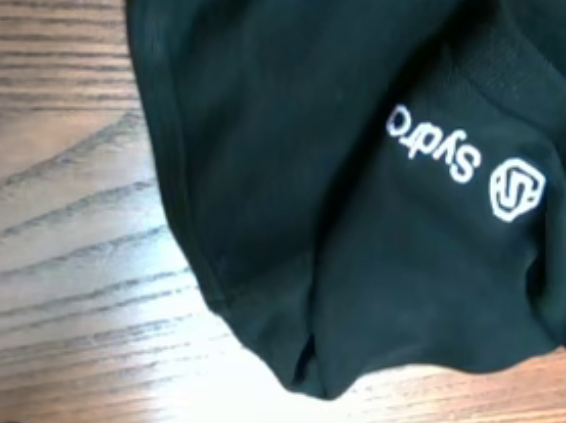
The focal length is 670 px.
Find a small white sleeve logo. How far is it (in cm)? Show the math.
Location: (515, 176)
Edges: (491, 190), (542, 190)
Size in the image = 542 - 491 = 51 px
Real size ~ 1.4 cm
Distance from the camera = focal length * real size / size in the image = 670 * 1.4 / 51 = 18.4 cm
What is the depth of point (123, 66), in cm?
14.8
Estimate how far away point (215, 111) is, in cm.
15.7
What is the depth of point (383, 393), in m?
0.225
